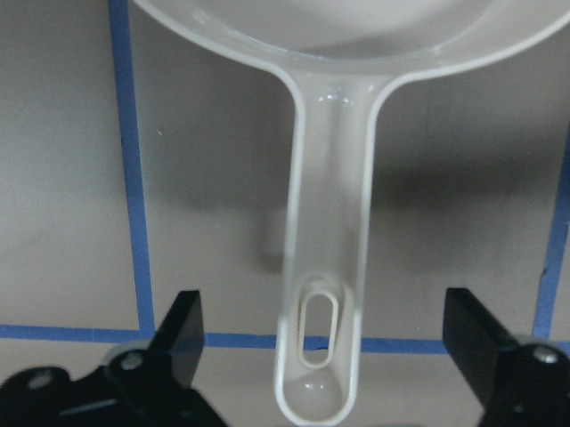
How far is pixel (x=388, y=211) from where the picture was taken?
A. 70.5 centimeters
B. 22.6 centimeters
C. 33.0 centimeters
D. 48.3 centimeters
B
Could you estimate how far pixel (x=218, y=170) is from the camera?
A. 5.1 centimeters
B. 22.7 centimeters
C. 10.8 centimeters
B
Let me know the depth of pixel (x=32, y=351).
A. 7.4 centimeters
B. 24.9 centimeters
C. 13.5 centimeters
B
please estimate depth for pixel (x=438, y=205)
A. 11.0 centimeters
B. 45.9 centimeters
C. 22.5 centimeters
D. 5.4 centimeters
C
